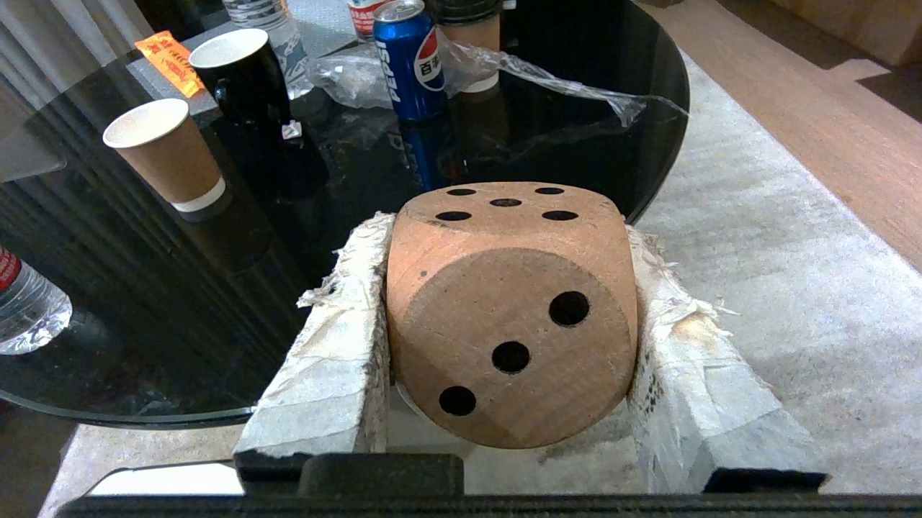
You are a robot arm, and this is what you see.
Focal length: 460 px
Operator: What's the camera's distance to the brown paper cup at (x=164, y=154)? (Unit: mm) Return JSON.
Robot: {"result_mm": 440}
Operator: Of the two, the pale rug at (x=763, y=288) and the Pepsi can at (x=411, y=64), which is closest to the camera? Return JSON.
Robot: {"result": "Pepsi can"}
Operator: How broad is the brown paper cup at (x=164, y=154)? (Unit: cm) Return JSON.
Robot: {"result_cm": 7.4}
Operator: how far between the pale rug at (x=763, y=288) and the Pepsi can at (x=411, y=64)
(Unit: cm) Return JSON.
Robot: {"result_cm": 73.2}
